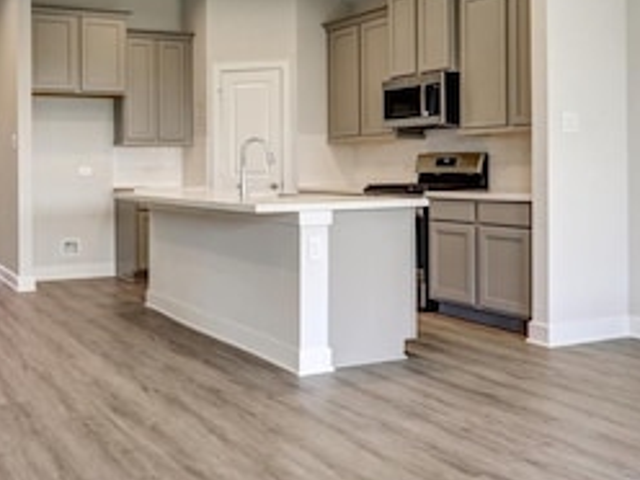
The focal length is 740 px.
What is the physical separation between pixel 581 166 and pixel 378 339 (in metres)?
1.73

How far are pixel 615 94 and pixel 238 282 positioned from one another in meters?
2.65

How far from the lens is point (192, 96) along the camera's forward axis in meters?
7.28

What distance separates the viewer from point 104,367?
12.9 ft

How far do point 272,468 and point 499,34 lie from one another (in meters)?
3.68

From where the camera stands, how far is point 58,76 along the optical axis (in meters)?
6.42

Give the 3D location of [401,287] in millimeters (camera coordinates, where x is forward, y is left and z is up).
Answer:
(4352, -413, -247)

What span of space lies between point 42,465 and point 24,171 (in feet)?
13.0

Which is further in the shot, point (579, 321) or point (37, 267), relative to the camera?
point (37, 267)

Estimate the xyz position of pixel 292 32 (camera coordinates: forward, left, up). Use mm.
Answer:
(6974, 279, 1976)

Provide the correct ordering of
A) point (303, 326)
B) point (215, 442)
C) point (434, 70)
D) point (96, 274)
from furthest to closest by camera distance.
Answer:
point (96, 274) → point (434, 70) → point (303, 326) → point (215, 442)

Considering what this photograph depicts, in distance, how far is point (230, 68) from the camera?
23.2 feet

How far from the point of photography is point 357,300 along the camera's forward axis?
4.18 meters

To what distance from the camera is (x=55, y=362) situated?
4.01 metres

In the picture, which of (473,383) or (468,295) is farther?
(468,295)

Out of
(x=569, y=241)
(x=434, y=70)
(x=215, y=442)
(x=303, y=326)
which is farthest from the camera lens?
(x=434, y=70)

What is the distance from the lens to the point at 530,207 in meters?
4.97

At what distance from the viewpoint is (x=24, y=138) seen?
594 cm

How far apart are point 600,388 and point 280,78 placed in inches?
162

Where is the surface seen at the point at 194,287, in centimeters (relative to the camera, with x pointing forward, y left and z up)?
(494, 85, -31)

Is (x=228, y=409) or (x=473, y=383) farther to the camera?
(x=473, y=383)

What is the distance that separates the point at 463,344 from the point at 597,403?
3.81 ft

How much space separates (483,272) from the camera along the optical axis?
17.5 ft
